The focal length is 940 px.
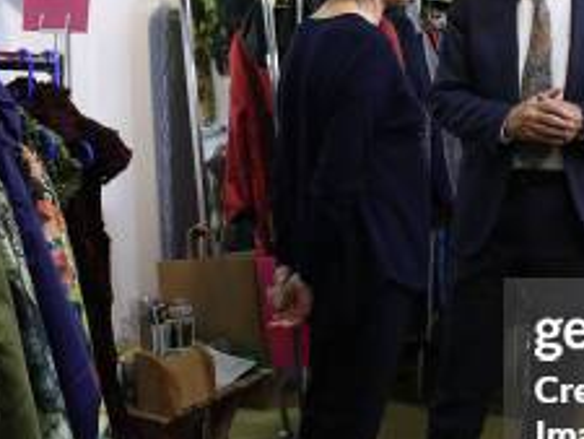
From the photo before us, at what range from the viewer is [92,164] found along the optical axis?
6.29ft

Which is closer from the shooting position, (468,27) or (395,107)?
(395,107)

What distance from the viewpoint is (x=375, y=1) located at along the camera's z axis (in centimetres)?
184

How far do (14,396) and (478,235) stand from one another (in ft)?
3.82

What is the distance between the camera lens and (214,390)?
2186mm

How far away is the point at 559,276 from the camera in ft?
7.20

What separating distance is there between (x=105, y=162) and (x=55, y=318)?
42cm

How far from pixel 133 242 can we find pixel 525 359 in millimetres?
1142

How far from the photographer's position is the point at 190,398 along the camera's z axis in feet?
6.97

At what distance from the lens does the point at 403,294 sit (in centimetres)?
181

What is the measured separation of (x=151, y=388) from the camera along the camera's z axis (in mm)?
2111

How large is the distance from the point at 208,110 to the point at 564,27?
1095 mm

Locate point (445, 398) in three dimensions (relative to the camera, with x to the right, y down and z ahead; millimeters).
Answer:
(382, 445, 2330)

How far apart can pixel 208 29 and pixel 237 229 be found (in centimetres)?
60

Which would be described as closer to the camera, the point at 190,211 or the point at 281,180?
the point at 281,180

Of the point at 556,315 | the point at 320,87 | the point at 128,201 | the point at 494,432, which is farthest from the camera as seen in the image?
the point at 494,432

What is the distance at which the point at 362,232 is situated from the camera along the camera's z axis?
1758 mm

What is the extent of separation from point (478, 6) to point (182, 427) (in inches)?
49.4

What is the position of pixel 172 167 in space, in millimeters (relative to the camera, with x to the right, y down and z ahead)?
(-352, -156, 2852)

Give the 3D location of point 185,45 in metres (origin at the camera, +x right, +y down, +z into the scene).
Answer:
(-0.30, -0.49, 2.70)

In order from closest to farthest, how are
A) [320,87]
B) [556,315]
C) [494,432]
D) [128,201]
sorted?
[320,87] < [556,315] < [128,201] < [494,432]

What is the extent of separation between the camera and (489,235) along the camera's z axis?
2.22m

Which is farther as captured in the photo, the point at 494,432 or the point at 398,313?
the point at 494,432
